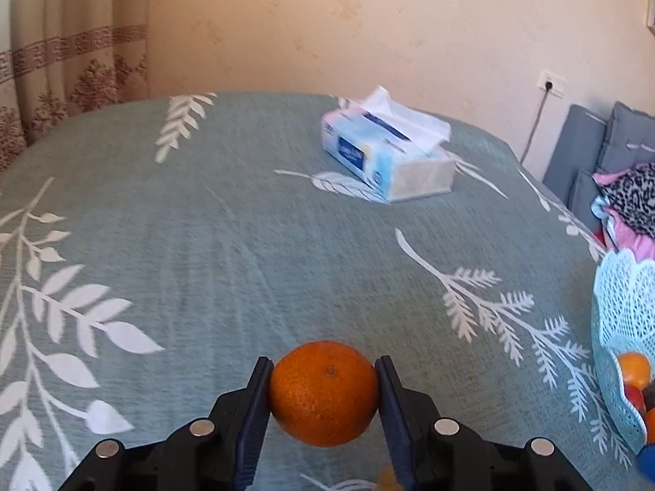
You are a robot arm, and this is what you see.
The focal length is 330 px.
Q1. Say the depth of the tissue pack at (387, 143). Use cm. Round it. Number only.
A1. 28

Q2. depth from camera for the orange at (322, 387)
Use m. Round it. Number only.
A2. 0.10

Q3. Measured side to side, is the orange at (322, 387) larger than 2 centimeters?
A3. Yes.

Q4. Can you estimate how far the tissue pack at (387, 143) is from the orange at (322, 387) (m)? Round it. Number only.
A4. 0.25

